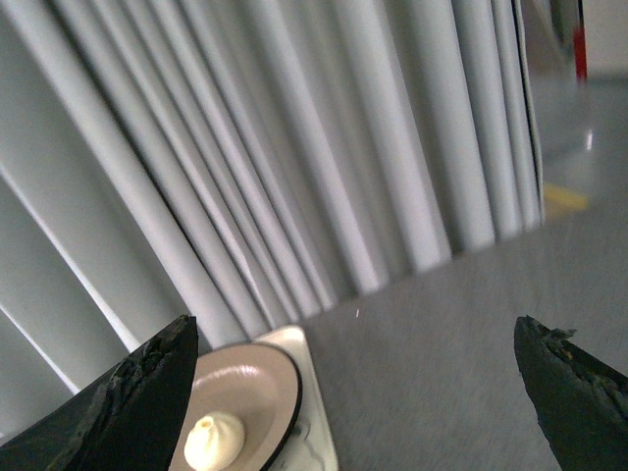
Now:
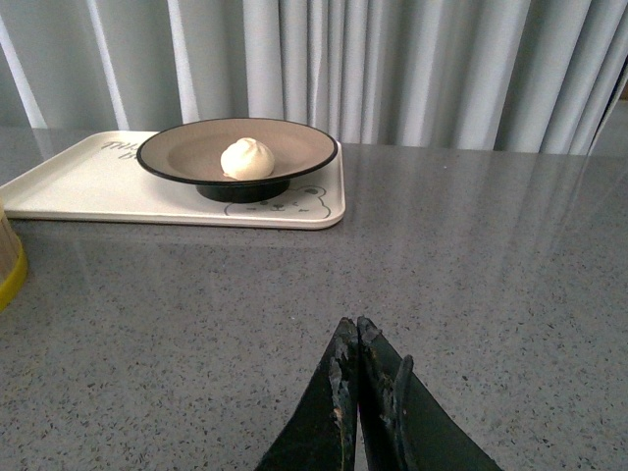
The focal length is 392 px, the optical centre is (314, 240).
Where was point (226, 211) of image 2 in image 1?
out of view
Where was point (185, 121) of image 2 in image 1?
hidden
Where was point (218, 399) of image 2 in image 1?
out of view
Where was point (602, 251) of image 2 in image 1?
hidden
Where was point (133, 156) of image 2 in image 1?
hidden
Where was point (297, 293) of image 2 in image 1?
out of view
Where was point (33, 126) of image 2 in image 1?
out of view
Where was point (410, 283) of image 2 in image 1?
out of view
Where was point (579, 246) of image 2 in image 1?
hidden
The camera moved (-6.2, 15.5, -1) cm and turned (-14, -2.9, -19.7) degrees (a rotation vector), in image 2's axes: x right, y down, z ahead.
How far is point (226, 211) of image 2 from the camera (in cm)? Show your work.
Match in image 1: out of view, so can't triangulate
Estimated depth ≈ 41.8 cm
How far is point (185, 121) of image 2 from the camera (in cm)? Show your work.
Match in image 1: hidden, so can't triangulate
Estimated depth ≈ 64.5 cm
